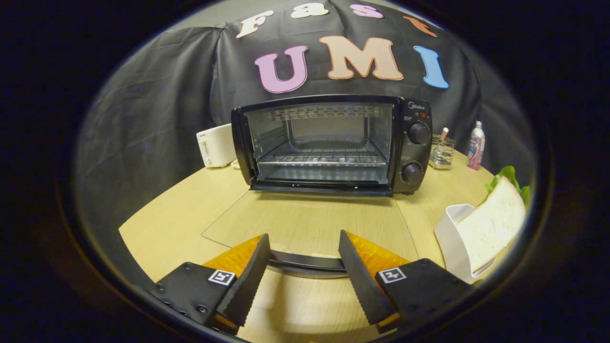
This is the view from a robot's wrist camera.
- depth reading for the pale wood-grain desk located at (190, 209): 11 inches
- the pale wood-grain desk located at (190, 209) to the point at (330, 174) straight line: 13 inches
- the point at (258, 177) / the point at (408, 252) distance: 11 inches
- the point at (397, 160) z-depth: 8 inches
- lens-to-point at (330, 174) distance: 11 inches
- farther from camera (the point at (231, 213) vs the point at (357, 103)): The point at (231, 213)
